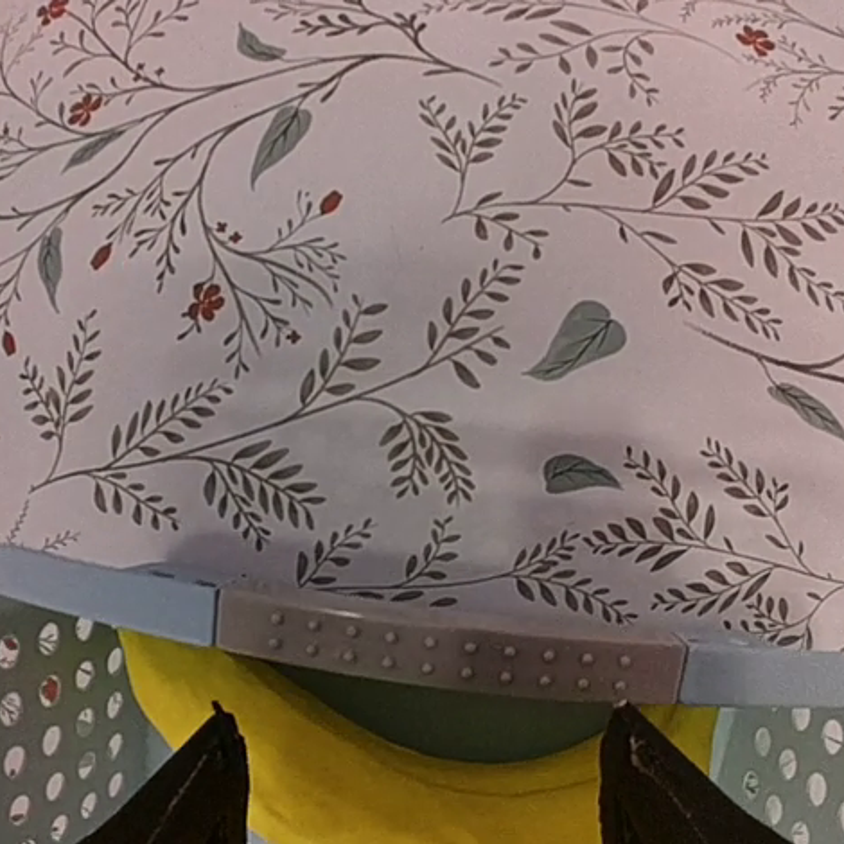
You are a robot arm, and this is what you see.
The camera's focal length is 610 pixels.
the light-blue basket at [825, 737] side relative to gripper (left/right):
right
required vertical fingertip shift to the light-blue basket, wrist frame:
down 3.0 cm
the light-blue basket approach depth from the fingertips:
0.8 cm
